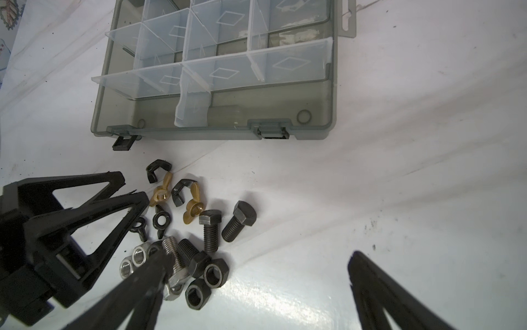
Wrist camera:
What three-part shift, in the hand's frame, reaches the black nut at (198, 291), in millimetres? Reply in plain English. -> That's 61 mm left, 124 mm down and 56 mm forward.
Which way and how far, on each of its three axes, should the hand travel to reach the grey organiser box at (215, 69), in millimetres? Reply in plain English. -> It's 41 mm left, 76 mm up and 150 mm forward.
